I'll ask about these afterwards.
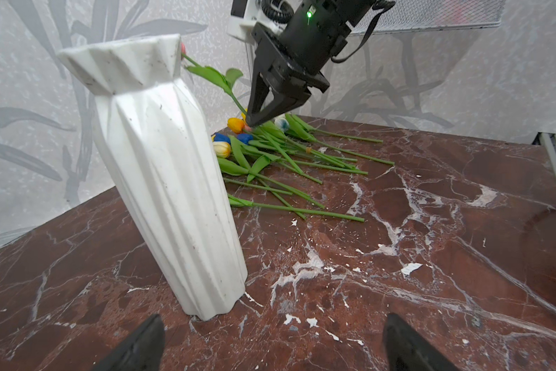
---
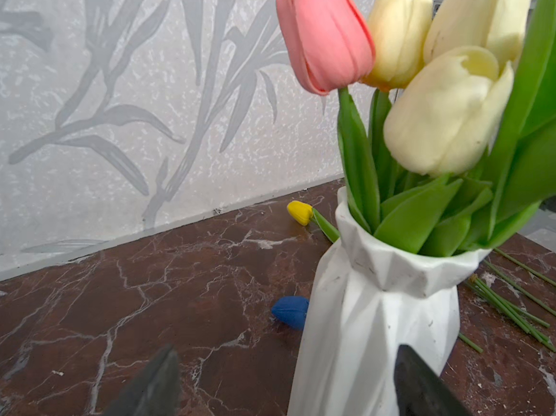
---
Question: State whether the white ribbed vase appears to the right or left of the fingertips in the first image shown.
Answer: Left

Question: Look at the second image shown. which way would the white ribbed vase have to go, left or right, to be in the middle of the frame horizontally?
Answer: Left

